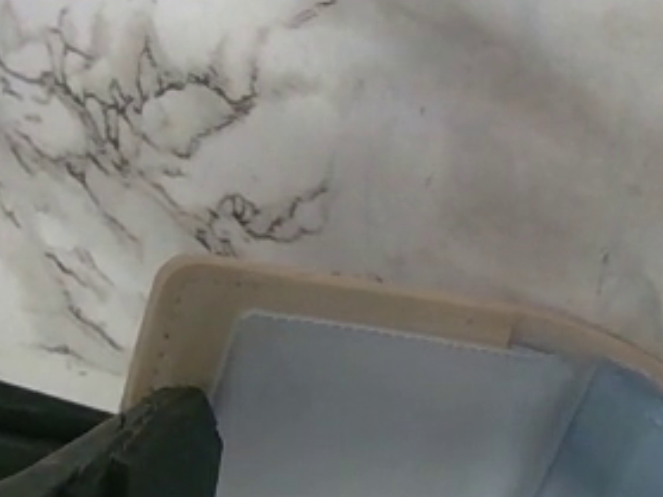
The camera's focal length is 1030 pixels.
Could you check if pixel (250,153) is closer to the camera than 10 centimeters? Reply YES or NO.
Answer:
NO
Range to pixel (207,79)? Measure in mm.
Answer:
216
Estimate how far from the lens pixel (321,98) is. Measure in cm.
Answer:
20
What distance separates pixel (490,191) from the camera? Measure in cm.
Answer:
18
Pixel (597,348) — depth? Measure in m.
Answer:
0.18
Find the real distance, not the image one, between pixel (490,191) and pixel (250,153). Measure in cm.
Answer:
5
